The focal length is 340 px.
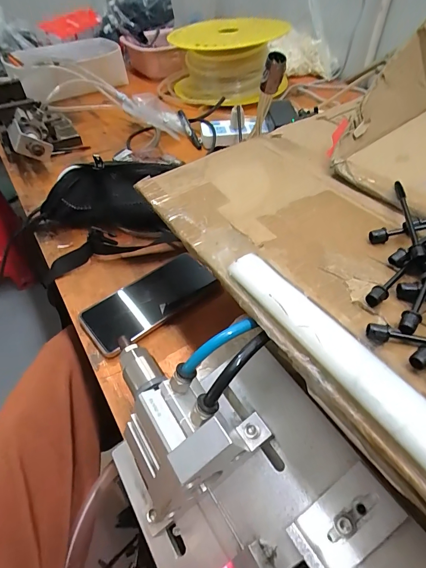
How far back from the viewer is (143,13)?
104.9 cm

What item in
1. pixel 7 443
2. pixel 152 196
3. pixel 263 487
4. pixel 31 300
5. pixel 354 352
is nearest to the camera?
pixel 354 352

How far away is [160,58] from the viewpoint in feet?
3.327

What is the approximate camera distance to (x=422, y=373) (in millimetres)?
191

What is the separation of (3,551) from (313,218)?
46.6 centimetres

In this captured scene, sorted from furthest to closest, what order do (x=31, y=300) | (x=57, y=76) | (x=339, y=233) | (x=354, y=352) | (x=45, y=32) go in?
(x=31, y=300) → (x=45, y=32) → (x=57, y=76) → (x=339, y=233) → (x=354, y=352)

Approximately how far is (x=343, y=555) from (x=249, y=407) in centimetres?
10.7

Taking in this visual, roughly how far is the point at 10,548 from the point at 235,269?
1.283 ft

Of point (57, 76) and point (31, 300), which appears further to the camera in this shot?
point (31, 300)

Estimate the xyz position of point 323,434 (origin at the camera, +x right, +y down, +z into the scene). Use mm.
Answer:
(80, 110, 247)

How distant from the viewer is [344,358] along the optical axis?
0.186 metres

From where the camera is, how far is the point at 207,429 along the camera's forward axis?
0.207m

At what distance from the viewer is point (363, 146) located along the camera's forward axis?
1.147ft

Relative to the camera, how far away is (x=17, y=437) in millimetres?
406

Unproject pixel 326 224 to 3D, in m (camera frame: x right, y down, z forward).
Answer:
(0.097, -0.051, 0.290)

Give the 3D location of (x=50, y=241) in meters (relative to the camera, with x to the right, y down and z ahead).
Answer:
(-0.249, -0.066, 0.518)

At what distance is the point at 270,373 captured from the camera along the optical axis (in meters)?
0.278

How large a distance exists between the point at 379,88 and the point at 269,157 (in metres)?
0.127

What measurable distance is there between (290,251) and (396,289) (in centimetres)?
8.0

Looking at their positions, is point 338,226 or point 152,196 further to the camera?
point 152,196

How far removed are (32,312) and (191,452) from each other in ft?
5.162

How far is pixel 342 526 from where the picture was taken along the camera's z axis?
0.684ft
